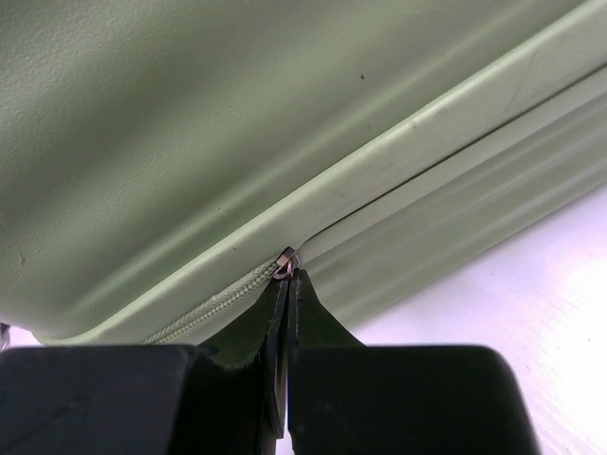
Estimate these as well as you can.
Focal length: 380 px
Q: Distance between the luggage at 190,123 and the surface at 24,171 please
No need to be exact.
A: 0.04 m.
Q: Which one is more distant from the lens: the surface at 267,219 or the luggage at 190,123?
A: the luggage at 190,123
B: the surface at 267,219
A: B: the surface at 267,219
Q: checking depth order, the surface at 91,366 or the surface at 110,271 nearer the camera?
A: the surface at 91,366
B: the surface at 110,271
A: A: the surface at 91,366
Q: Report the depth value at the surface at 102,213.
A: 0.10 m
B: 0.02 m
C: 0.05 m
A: A: 0.10 m
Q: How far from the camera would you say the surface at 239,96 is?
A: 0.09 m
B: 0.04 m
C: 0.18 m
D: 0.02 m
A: A: 0.09 m
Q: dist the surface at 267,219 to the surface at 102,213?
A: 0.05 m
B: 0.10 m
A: A: 0.05 m
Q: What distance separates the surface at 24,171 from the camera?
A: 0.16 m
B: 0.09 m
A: B: 0.09 m
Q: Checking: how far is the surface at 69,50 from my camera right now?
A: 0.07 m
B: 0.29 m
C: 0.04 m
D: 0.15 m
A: A: 0.07 m
